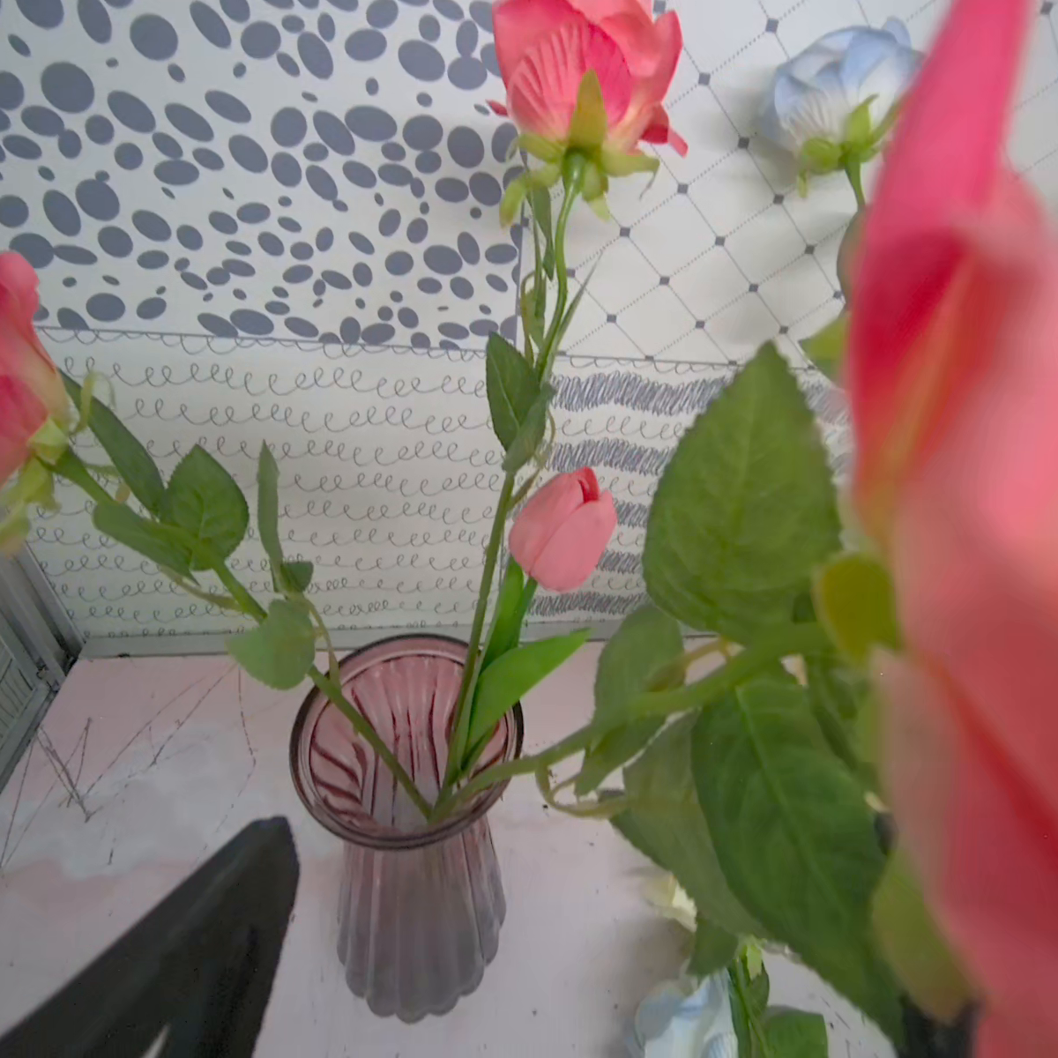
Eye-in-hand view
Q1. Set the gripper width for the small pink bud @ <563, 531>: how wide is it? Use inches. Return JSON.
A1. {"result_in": 1.4}

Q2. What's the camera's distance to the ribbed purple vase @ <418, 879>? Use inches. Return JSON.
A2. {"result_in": 10.8}

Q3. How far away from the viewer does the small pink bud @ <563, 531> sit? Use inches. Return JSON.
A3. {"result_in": 8.9}

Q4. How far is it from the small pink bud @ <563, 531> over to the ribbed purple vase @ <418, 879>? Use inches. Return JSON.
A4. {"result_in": 6.8}

